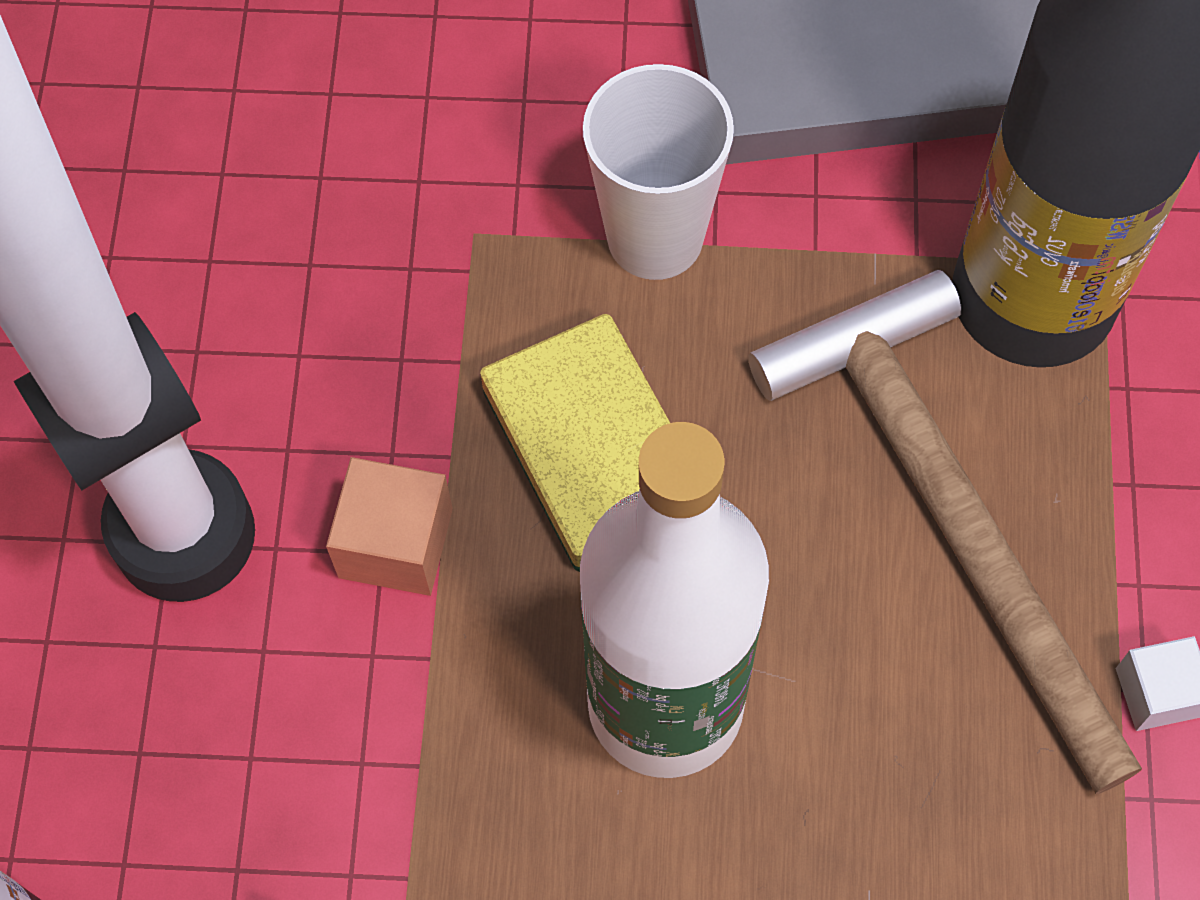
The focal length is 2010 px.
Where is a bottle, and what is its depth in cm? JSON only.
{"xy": [671, 610], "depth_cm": 77.3}
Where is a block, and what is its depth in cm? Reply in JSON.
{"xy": [390, 526], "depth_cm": 96.7}
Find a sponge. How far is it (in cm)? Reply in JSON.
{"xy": [575, 423], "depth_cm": 101.0}
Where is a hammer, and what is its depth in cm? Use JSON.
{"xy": [952, 499], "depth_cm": 99.3}
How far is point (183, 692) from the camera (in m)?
0.985
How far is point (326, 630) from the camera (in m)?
0.997
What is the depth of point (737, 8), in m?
1.104
